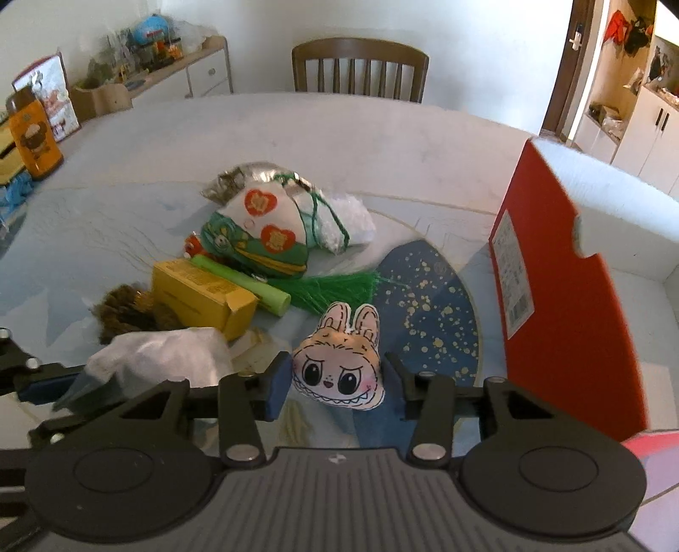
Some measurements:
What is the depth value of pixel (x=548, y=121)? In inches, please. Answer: About 87.0 in.
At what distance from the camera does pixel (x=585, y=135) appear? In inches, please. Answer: About 56.9 in.
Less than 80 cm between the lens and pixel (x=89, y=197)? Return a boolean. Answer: True
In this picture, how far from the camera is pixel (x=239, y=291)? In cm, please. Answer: About 19.7 cm.
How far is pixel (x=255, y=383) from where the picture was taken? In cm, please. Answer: About 9.3 cm.
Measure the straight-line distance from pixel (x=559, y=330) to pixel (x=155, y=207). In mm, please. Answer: About 365 mm.
